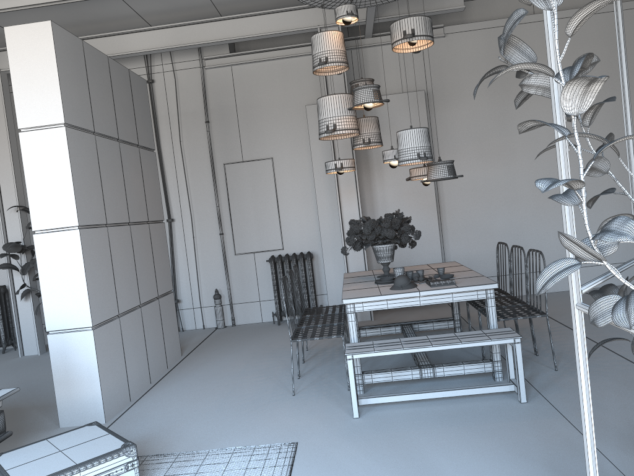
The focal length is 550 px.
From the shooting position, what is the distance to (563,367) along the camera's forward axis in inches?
178

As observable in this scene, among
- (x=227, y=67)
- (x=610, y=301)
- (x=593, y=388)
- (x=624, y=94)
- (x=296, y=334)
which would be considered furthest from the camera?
(x=227, y=67)

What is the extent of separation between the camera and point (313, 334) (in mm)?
4740

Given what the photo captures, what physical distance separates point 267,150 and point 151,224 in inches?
96.4

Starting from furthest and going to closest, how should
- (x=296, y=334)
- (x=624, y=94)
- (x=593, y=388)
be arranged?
(x=296, y=334), (x=593, y=388), (x=624, y=94)

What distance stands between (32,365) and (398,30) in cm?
590

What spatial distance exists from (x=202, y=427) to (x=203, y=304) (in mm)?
4050

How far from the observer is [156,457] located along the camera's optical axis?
12.1 feet

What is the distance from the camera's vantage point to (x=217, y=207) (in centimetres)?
791

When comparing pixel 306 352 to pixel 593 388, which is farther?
pixel 306 352

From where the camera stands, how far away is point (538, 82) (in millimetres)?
1890

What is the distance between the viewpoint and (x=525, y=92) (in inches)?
75.8

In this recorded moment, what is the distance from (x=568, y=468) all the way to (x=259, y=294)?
555 centimetres

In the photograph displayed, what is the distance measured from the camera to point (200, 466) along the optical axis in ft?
11.4

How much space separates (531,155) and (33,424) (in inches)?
266

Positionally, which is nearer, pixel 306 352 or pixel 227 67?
pixel 306 352

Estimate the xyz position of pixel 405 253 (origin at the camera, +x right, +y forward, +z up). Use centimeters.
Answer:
(123, 768, -21)

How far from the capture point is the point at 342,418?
13.1ft

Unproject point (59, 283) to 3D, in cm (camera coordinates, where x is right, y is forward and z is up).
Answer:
(-208, 443, -37)

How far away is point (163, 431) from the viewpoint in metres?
4.15

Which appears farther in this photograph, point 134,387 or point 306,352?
point 306,352

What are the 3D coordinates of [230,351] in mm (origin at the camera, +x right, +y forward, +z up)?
(-1018, 6474, -1332)

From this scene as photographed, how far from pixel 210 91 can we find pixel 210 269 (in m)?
2.57
